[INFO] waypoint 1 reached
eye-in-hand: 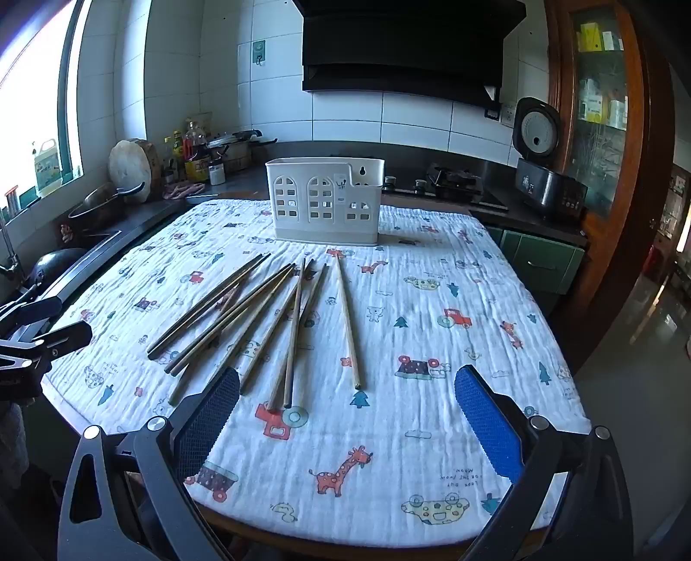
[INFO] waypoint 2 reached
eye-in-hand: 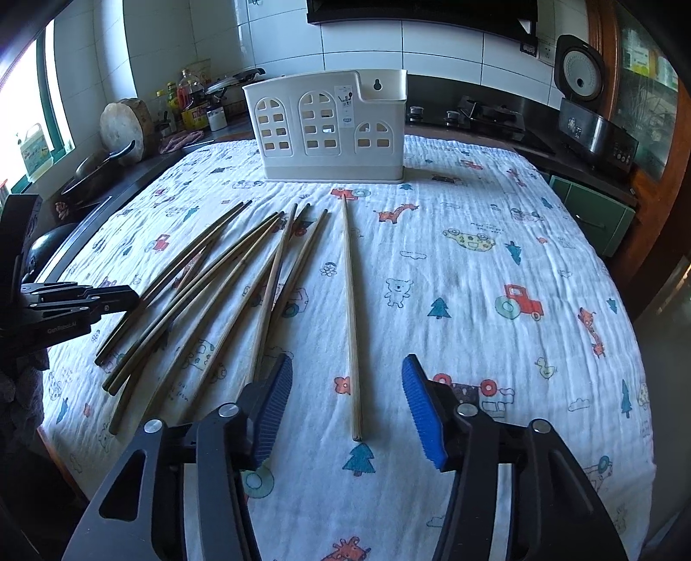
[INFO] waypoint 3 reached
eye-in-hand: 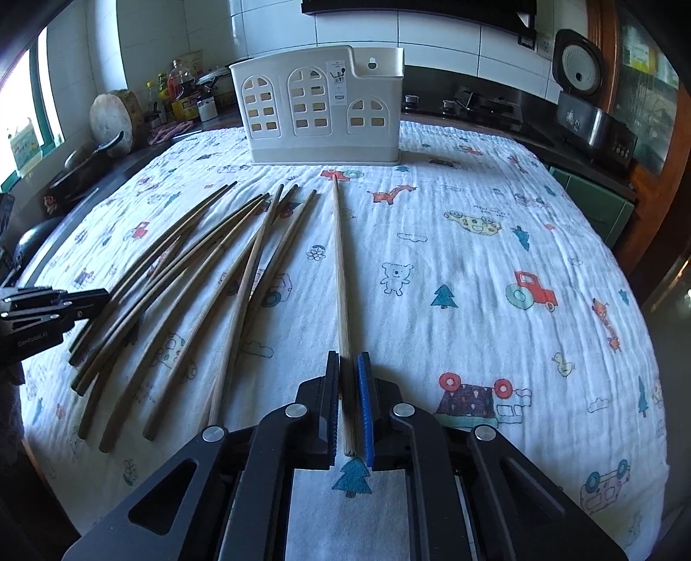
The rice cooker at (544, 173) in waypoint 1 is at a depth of 27.3 inches.
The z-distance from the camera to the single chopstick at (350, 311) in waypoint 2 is 6.8 inches.
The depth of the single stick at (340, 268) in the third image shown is 6.6 inches.
